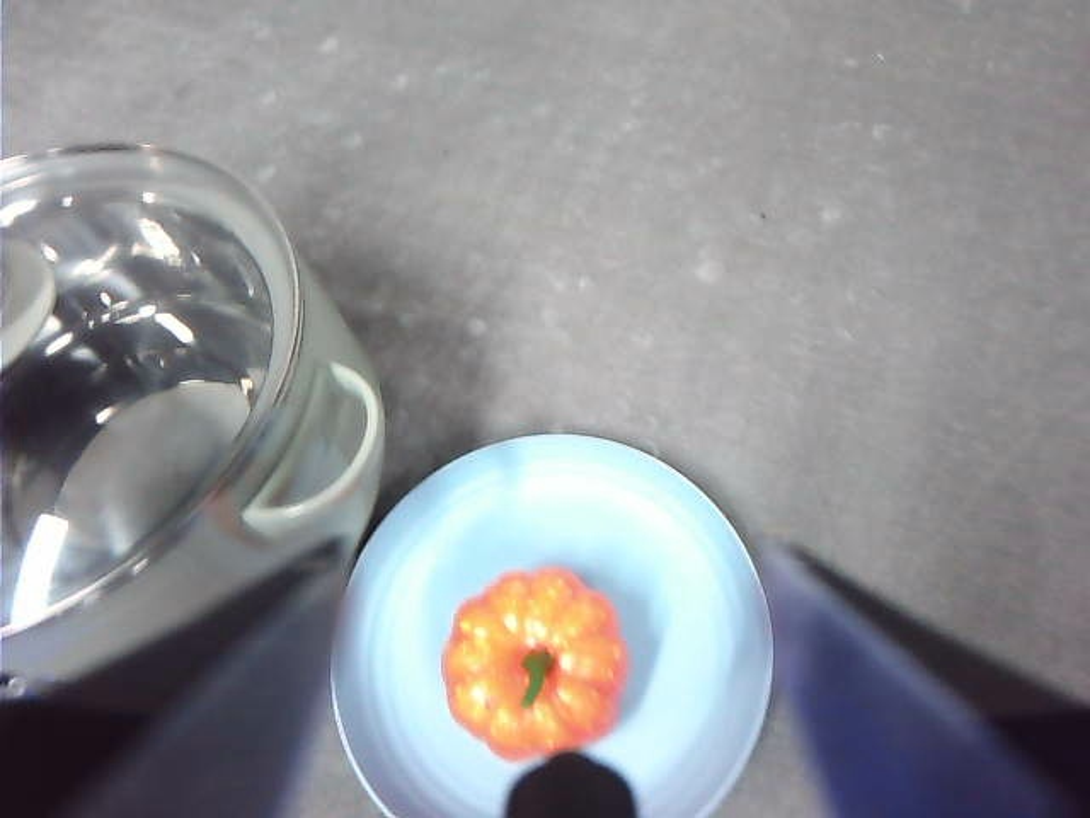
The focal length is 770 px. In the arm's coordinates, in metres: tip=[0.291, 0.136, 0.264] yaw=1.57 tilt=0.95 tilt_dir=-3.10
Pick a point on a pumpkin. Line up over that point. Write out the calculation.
Pumpkin: pixel (532, 662)
Spot straight below the gripper: (585, 773)
Gap right in the image ≈ -0.020 m
Gap up in the image ≈ 0.033 m
Image right, in the arm's axes = (cos(yaw), sin(yaw)) = (cos(1.57), sin(1.57)) = (0.001, 1.000)
Image up, in the arm's axes = (-sin(yaw), cos(yaw)) = (-1.000, 0.001)
Move = gap right × image right + gap up × image up = -0.020 × (0.001, 1.000) + 0.033 × (-1.000, 0.001) = (-0.033, -0.020) m
Goal = tip + move = (0.291, 0.136) + (-0.033, -0.020) = (0.258, 0.116) m
Length of the move = √((-0.033)² + (-0.020)²) = 0.039 m
Lined up before the move (within 0.02 m)? 0.039 ≥ 0.02, so no
